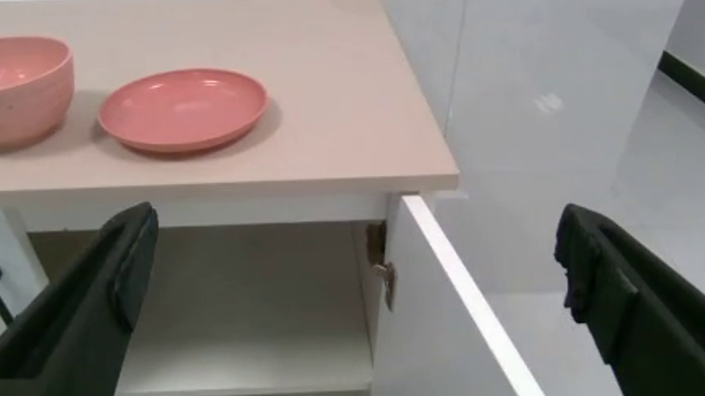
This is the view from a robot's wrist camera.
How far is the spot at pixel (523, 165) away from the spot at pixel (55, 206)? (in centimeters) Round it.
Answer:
103cm
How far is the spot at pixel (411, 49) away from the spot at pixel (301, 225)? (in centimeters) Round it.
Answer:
40cm
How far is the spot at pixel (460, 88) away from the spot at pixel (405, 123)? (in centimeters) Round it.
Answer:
60cm
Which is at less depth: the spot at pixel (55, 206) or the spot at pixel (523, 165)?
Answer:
The spot at pixel (55, 206)
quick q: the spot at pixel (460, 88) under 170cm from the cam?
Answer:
Yes
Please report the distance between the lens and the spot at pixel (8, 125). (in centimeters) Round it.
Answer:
47cm
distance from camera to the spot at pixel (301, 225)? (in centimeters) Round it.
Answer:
95cm
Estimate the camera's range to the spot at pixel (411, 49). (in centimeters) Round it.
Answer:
104cm
